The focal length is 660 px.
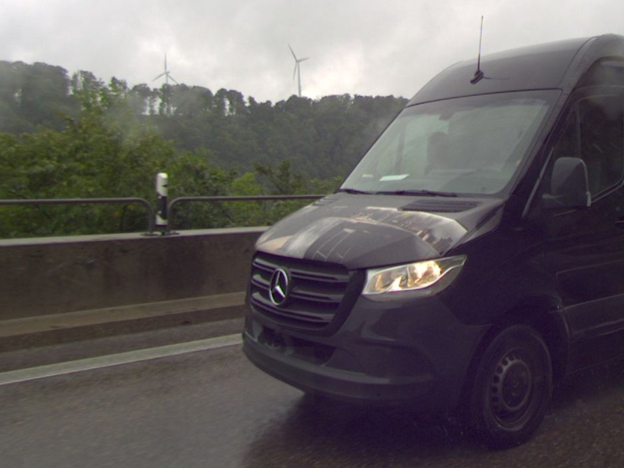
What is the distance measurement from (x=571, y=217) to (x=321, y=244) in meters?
1.55

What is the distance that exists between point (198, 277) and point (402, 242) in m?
4.55

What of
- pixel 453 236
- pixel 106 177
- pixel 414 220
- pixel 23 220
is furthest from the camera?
pixel 23 220

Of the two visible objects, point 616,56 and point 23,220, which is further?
point 23,220

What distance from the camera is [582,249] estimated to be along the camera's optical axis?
4014 mm

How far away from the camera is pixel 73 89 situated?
51.4ft

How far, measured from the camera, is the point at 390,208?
4199 millimetres

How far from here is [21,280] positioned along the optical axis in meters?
6.88

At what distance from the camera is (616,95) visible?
4.31m

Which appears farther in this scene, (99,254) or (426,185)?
(99,254)

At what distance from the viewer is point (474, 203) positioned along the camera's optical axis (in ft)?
12.6

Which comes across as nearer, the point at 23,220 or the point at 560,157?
the point at 560,157

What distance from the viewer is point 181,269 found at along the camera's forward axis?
772cm

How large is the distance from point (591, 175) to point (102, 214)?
41.5 feet

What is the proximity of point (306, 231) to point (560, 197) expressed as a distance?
1697mm

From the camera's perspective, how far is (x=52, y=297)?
702 cm

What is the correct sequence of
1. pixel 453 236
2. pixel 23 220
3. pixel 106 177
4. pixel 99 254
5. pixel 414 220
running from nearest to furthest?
pixel 453 236 → pixel 414 220 → pixel 99 254 → pixel 106 177 → pixel 23 220

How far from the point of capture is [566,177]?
3881mm

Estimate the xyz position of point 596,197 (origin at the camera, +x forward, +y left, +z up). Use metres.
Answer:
(3.79, -1.71, 0.20)

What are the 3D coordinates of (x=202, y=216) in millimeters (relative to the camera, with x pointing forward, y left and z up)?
(15159, 2347, 387)

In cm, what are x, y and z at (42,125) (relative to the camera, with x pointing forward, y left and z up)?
(1331, 503, 201)

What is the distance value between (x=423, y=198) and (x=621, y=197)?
1411 millimetres

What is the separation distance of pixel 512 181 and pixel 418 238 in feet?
2.02
